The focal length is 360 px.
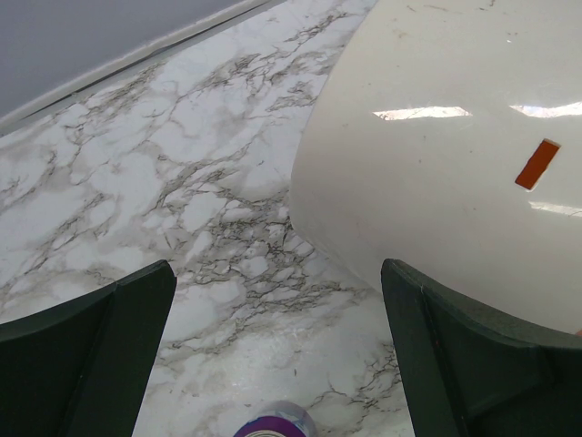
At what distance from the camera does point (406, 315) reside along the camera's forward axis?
0.382ft

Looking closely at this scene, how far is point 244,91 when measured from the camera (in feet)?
1.584

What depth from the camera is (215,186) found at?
434mm

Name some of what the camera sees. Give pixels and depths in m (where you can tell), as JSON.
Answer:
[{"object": "purple can", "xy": [273, 426]}, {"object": "bench", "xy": [135, 164], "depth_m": 0.455}]

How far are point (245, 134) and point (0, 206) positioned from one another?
1.067ft

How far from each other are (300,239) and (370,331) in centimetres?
12.2

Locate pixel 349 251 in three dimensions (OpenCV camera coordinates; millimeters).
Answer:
(37, 19, 236)

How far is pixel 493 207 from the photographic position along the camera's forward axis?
0.530ft

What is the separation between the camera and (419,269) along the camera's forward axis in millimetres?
198

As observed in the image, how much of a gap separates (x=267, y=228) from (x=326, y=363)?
0.516 ft

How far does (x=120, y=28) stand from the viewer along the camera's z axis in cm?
50.0

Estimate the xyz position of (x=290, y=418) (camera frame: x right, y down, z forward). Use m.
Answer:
(-0.003, 0.145, 0.263)

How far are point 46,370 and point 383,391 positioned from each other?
1.074ft

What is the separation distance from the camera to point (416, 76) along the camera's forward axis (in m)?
0.172

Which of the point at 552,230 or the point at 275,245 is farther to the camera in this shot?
the point at 275,245

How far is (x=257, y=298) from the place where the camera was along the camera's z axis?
1.254ft

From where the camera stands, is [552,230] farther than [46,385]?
Yes

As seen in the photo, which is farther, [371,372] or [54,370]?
[371,372]
